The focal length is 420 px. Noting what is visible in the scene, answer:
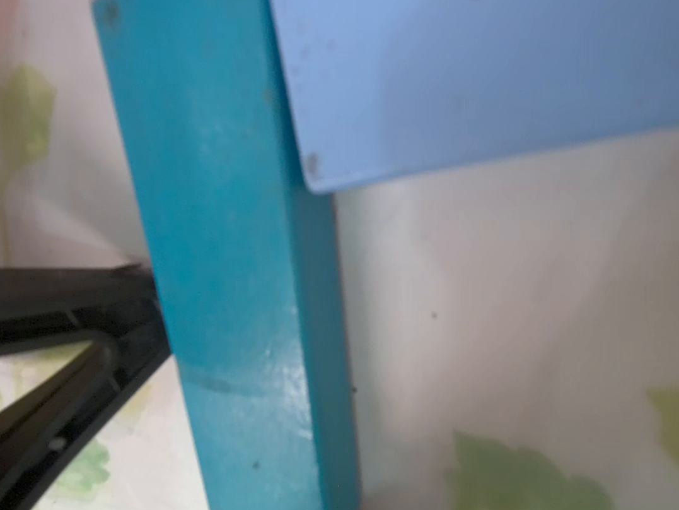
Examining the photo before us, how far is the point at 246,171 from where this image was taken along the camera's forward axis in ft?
0.209

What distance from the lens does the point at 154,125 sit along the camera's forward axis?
0.069 meters

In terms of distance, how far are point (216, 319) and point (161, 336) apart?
28 millimetres

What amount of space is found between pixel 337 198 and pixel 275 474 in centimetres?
4.7

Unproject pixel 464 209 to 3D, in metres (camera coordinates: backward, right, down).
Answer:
(-0.059, 0.017, -0.006)

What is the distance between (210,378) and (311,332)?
2.3 cm

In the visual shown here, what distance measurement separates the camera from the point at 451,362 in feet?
0.217

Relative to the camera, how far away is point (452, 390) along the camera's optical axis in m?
0.067

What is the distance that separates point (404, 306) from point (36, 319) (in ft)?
0.225

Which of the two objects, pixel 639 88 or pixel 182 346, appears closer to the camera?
pixel 639 88

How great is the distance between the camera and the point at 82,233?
0.095 metres

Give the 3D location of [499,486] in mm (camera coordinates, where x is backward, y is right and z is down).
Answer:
(-68, 26, 36)

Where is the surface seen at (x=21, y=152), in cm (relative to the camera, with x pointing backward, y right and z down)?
(-9.5, -7.2, -2.1)

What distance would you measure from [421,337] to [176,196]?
45 mm

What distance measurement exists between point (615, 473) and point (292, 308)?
0.052m

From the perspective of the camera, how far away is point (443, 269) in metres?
0.063

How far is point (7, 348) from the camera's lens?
0.243 feet

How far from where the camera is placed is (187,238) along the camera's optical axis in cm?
7.1

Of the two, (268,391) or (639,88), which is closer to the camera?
(639,88)

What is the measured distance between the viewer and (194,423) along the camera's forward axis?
0.264 feet

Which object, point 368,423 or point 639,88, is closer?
point 639,88
